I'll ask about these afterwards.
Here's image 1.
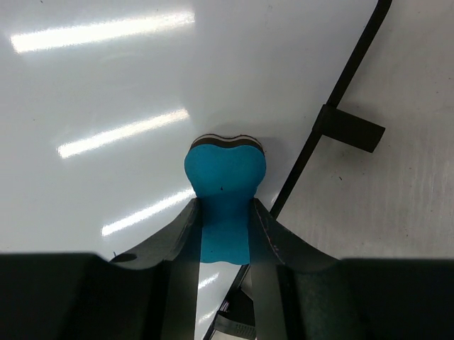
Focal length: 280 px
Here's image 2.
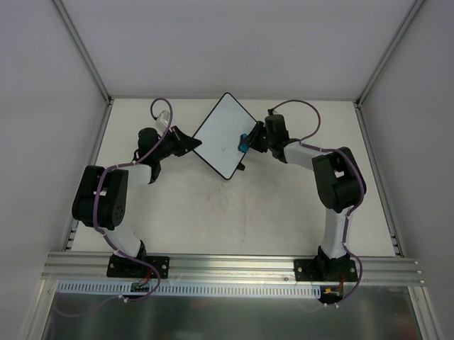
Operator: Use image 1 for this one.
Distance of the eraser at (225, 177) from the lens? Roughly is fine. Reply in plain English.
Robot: It's roughly 0.14 meters from the lens.
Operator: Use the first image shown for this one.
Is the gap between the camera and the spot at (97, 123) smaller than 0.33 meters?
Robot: yes
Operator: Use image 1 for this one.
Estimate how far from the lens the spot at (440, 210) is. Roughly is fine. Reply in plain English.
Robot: I'd estimate 0.14 meters.
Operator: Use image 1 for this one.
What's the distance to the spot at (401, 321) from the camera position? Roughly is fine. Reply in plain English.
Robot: I'd say 0.03 meters.
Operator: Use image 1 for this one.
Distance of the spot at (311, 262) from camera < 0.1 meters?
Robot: yes
